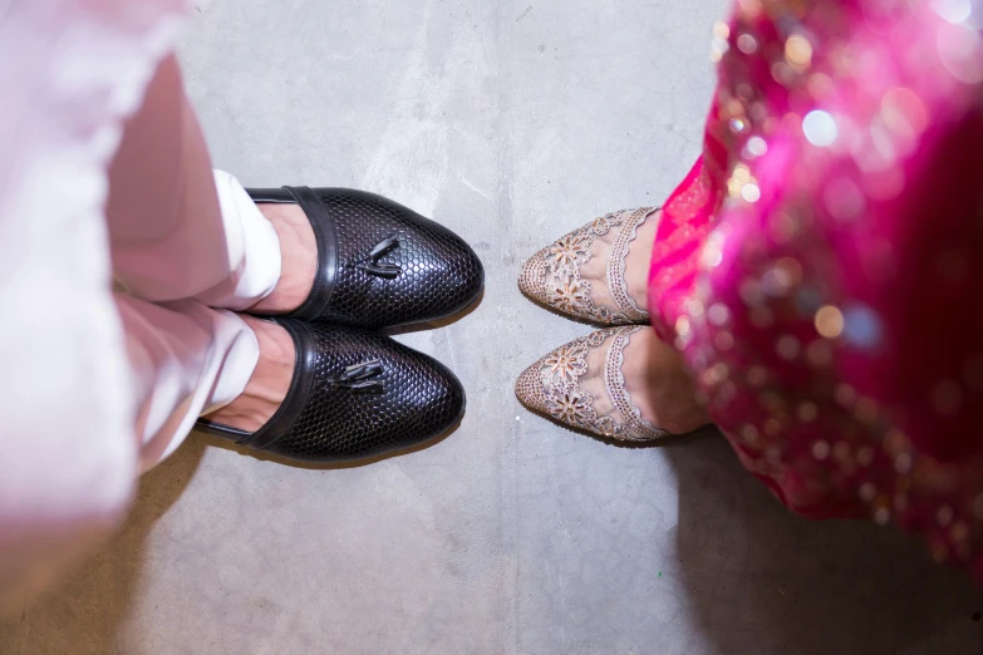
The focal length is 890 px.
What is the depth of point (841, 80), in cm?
35.1
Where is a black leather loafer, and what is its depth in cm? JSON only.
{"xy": [353, 399], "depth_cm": 68.3}
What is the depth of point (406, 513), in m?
0.733
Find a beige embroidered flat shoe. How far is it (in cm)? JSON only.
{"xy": [588, 387], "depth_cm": 68.6}
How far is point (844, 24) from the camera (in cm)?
35.0
